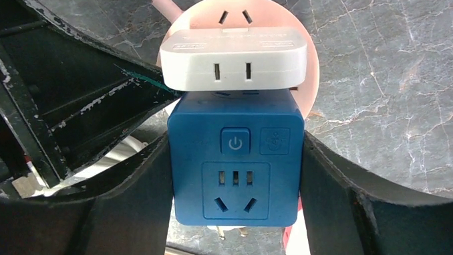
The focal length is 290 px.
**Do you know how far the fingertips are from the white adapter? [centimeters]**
Estimated at 5.1 cm.

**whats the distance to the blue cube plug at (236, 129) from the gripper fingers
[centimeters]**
About 3.2 cm from the blue cube plug.

